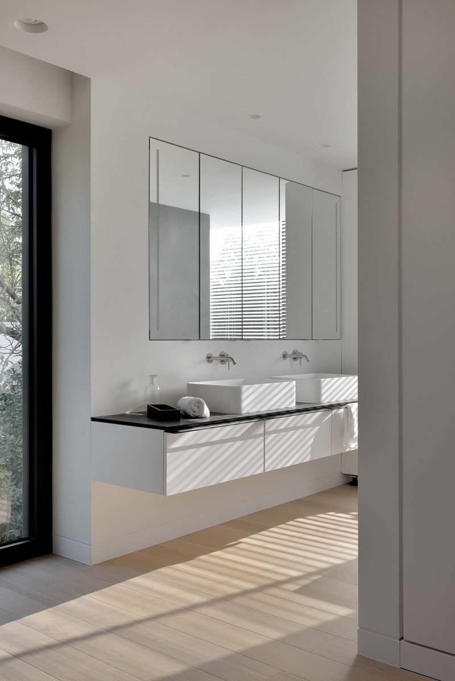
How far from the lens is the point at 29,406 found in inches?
143

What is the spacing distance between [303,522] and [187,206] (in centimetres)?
226

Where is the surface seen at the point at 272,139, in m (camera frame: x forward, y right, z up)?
(4.57, 0.33, 1.46)

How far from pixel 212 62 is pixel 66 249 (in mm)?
1302

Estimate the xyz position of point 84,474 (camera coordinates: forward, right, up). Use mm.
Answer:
(3525, -801, -752)

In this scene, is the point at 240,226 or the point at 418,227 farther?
the point at 240,226

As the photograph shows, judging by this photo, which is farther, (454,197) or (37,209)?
(37,209)

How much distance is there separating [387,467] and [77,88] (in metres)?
2.69

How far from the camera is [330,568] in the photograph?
11.3 ft

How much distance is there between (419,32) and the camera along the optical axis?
7.72 ft

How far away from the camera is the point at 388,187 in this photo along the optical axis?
2.44 m

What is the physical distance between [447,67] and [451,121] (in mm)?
200

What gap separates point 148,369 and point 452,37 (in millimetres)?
2378

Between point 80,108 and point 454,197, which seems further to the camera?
point 80,108

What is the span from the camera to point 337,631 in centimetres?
267

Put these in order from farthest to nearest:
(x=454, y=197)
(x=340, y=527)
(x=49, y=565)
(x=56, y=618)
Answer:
(x=340, y=527)
(x=49, y=565)
(x=56, y=618)
(x=454, y=197)

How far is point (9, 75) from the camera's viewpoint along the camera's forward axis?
11.0 ft

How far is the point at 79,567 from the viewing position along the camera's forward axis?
136 inches

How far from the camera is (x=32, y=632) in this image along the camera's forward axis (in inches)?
105

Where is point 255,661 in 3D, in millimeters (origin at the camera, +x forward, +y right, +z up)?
(2422, 106, -1237)

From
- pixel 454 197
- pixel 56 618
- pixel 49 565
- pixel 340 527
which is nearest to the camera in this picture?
pixel 454 197

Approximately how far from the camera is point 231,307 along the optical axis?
14.4 feet

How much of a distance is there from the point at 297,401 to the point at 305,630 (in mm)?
2151
